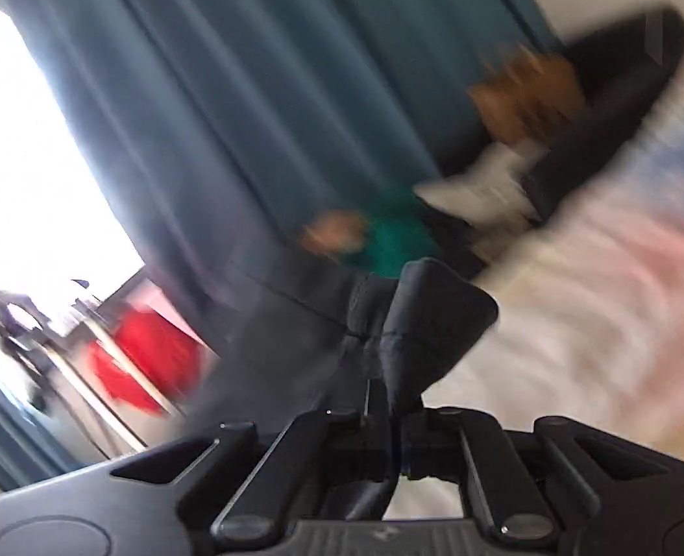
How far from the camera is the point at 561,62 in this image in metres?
1.233

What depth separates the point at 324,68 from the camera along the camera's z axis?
56.88 inches

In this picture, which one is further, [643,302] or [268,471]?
[643,302]

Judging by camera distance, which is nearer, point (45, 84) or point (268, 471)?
point (268, 471)

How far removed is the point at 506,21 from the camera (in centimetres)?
149.4

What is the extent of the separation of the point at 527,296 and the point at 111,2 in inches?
61.62

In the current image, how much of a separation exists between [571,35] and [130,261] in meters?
1.777

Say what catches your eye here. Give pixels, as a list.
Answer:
- dark garment [419,319]

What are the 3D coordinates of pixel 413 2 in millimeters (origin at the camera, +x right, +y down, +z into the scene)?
(220, -931, 1437)

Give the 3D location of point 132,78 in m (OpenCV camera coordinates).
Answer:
(-0.687, -0.631, 1.364)

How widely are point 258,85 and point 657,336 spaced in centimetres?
137.2

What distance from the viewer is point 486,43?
1.502 meters

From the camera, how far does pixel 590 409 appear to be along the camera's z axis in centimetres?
33.4

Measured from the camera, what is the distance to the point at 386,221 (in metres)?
1.150

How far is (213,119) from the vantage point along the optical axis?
1.419m

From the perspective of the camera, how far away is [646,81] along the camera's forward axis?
0.849 meters

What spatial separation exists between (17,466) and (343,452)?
2.001 metres

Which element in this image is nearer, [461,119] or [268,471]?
[268,471]
